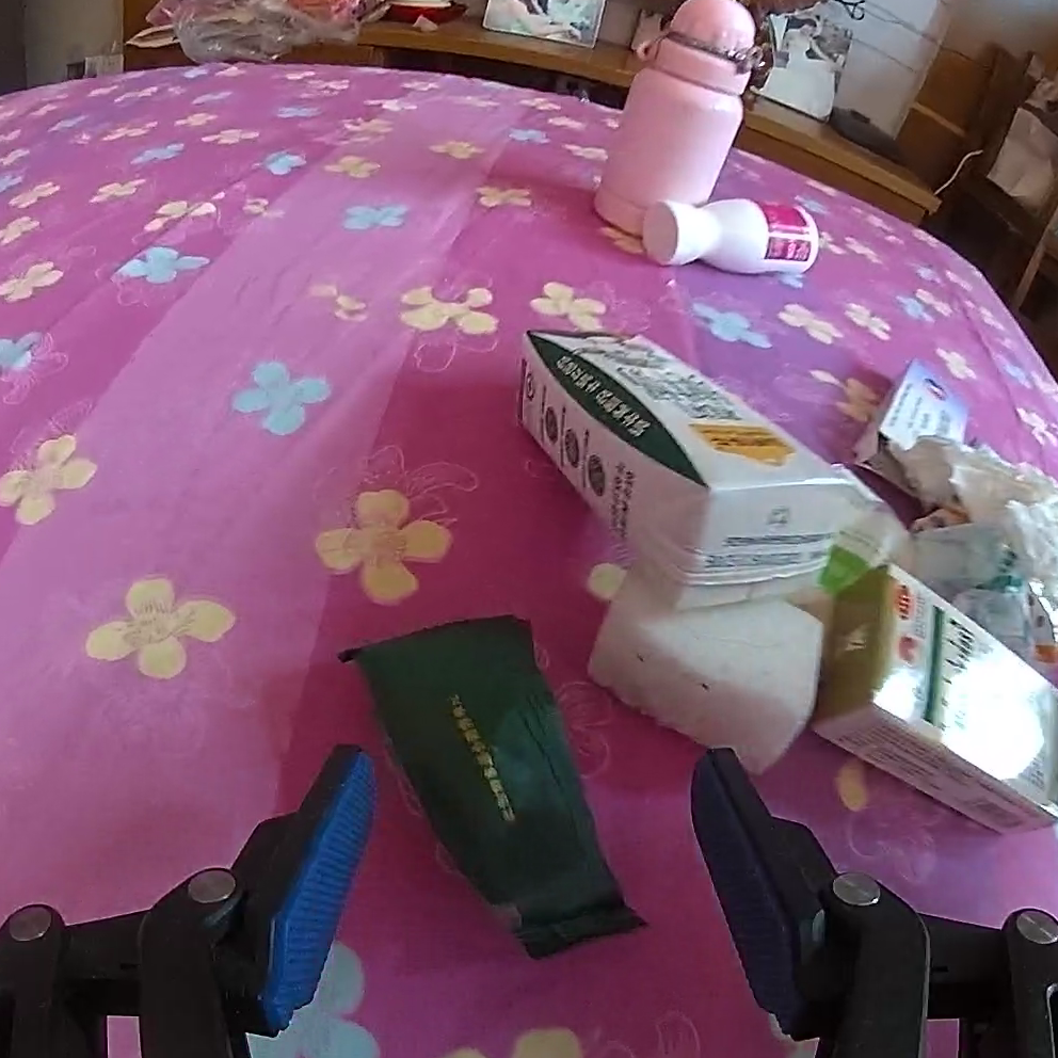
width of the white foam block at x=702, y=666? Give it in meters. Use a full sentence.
The width across the white foam block at x=702, y=666 works out to 0.038 meters.
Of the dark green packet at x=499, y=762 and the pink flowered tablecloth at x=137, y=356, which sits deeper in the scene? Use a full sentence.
Looking at the dark green packet at x=499, y=762 and the pink flowered tablecloth at x=137, y=356, the one further back is the pink flowered tablecloth.
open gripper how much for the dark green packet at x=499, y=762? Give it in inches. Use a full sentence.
Measured across, the dark green packet at x=499, y=762 comes to 1.4 inches.
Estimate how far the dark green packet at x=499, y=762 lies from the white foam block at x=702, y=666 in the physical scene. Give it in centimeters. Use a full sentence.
A string stretched from the white foam block at x=702, y=666 to the dark green packet at x=499, y=762 would measure 5.4 centimeters.
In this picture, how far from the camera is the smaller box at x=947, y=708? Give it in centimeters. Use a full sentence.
The camera sees the smaller box at x=947, y=708 at a depth of 16.3 centimeters.
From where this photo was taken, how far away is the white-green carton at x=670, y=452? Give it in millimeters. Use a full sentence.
The z-distance from the camera to the white-green carton at x=670, y=452 is 149 millimeters.
